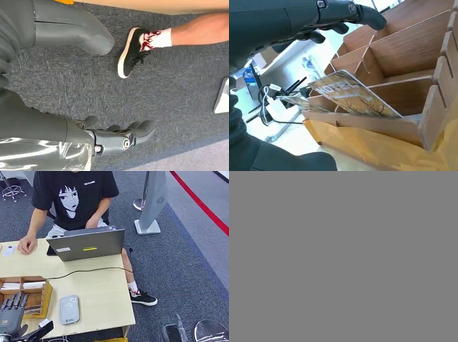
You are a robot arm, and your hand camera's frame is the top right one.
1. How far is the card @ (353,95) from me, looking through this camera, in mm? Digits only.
100
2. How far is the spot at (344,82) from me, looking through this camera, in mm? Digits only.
89
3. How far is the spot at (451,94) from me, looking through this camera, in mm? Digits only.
102
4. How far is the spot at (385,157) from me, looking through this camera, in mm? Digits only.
128
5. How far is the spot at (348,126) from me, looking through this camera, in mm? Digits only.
145
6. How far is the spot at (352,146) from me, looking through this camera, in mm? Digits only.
170
